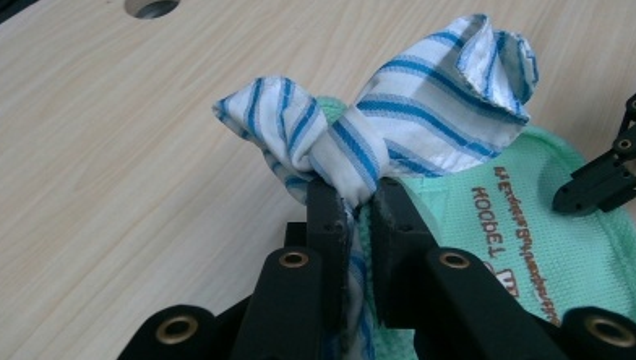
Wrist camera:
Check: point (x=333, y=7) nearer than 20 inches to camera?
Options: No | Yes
Yes
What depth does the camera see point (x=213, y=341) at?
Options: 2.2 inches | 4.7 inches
2.2 inches
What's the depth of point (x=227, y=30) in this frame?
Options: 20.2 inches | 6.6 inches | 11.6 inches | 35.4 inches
11.6 inches
